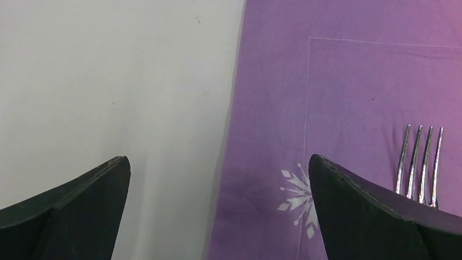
**Question:** lateral offset of the fork from the gripper fingers? Report lengths in metres. Tell me briefly.
**Answer:** 0.111 metres to the right, approximately.

**Question:** remaining TCP advance to the fork? Report lengths in metres. Tell me briefly.
**Answer:** Roughly 0.007 metres ahead of the tips.

